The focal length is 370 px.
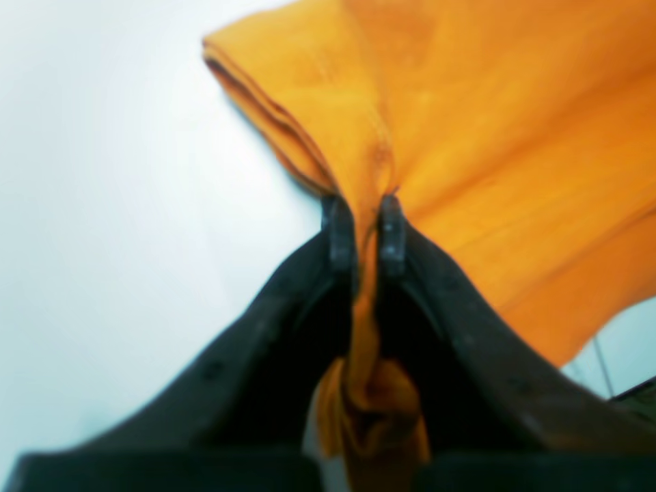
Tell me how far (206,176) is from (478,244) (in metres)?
0.116

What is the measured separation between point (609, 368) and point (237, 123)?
21.6 centimetres

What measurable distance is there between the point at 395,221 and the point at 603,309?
0.124 metres

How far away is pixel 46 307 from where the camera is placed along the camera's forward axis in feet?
0.549

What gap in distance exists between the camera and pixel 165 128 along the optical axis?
162 millimetres

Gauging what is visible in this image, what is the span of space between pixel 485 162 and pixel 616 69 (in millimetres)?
76

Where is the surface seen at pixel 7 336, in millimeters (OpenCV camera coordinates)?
(-132, 38, 168)

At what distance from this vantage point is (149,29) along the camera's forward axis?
0.157m

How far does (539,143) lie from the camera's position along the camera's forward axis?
14.9cm

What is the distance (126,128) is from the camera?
6.34 inches

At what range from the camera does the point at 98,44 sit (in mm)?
157

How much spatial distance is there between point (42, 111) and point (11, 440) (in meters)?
0.138

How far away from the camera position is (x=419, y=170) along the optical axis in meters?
0.142

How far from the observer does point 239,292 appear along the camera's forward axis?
0.550ft

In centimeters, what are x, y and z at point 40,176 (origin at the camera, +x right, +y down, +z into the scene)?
(-11.4, -2.8, 16.1)

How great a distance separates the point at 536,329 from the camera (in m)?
0.147

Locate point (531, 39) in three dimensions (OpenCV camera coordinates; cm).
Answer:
(8.6, -8.7, 14.7)

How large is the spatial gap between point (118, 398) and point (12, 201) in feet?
0.300
